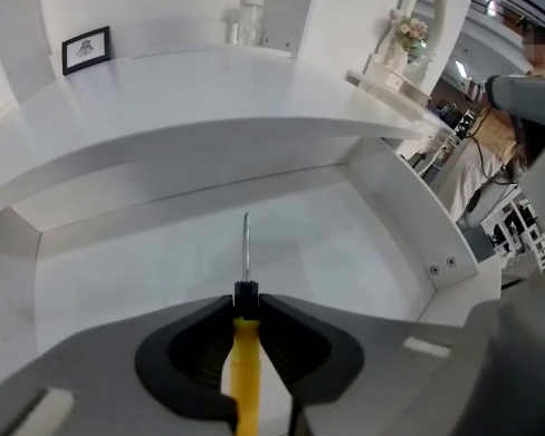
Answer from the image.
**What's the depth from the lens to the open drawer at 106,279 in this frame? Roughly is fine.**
around 13 cm

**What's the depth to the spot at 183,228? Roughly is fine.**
around 19 cm

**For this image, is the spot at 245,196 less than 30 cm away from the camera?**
yep

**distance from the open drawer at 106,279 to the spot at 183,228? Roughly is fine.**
around 11 cm

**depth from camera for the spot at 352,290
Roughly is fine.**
around 20 cm

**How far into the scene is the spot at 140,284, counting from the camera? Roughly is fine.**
around 14 cm

